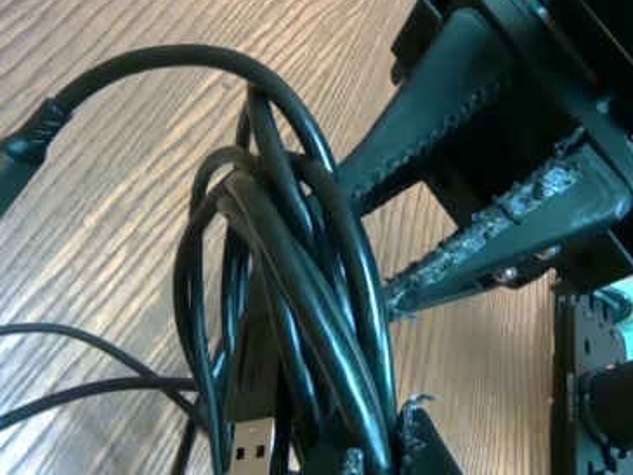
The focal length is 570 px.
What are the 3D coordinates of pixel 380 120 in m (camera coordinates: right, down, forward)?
(0.016, -0.028, 0.134)

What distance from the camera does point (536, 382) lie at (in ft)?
1.47

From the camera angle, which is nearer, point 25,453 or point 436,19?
point 436,19

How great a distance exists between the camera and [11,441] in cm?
26.4

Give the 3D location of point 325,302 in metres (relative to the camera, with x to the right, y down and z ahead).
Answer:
(0.002, 0.010, 0.086)

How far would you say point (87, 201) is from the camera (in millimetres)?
337

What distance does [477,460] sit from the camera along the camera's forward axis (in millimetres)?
381

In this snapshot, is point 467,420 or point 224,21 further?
point 224,21

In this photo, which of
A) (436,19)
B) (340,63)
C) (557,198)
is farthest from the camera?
(340,63)

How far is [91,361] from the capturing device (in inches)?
11.63

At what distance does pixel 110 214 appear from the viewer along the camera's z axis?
13.39 inches

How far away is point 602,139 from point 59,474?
0.858 feet

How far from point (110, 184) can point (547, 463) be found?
36.5 centimetres

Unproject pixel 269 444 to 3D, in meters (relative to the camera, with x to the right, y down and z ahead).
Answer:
(-0.008, 0.037, 0.103)

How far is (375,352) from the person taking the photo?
0.09 m

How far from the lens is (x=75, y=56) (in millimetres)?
383

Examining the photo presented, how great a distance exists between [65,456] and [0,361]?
5.3 centimetres

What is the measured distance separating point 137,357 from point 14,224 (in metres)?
0.09

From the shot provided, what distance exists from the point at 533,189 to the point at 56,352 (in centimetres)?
24.8

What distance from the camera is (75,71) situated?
1.236 feet

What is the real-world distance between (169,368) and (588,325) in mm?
362

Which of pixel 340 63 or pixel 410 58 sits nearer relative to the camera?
pixel 410 58

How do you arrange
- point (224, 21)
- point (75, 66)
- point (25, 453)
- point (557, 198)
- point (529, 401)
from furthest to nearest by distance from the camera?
point (224, 21)
point (529, 401)
point (75, 66)
point (25, 453)
point (557, 198)
